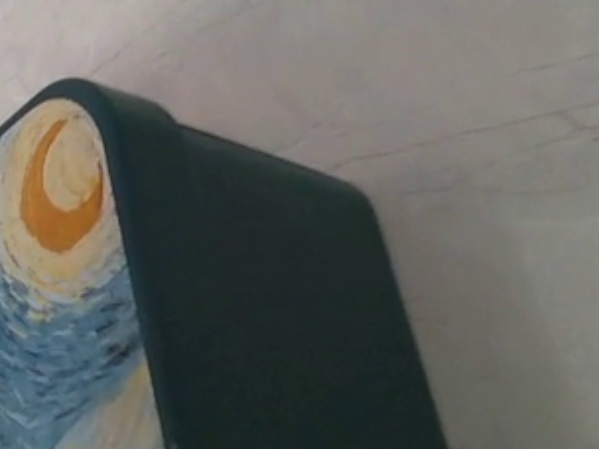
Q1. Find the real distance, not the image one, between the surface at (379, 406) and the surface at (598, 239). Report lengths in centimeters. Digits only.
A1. 4.8

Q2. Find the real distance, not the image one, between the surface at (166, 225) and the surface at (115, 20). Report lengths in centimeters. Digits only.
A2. 14.3

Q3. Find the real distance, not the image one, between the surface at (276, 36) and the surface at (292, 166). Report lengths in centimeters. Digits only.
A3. 5.5

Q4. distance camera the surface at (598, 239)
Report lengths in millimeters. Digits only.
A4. 143

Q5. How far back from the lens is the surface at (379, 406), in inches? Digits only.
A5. 5.3

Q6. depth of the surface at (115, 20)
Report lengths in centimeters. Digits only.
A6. 22.9

